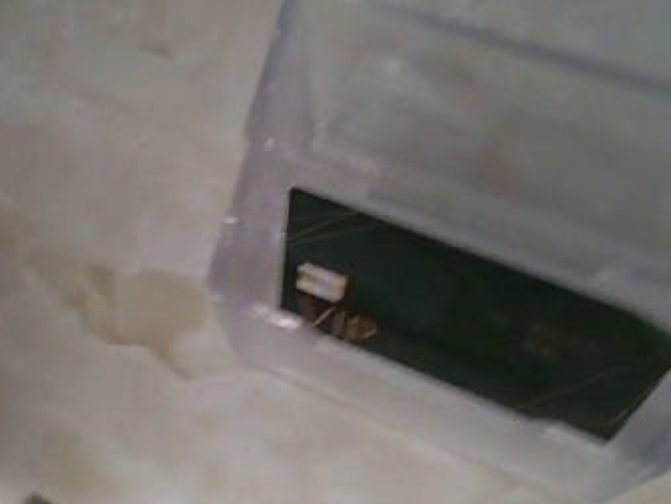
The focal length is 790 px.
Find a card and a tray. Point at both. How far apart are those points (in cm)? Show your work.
Card: pixel (472, 313), depth ≈ 17.0 cm
Tray: pixel (552, 104), depth ≈ 19.8 cm
Difference in the image plane ≈ 6.2 cm
Depth difference = 19.8 - 17.0 = 2.8 cm
Straight-line distance = √(difference in the image plane² + depth difference²) = √(6.2² + 2.8²) = 6.8 cm
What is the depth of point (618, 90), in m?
0.193
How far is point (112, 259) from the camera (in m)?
0.235
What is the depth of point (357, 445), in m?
0.215
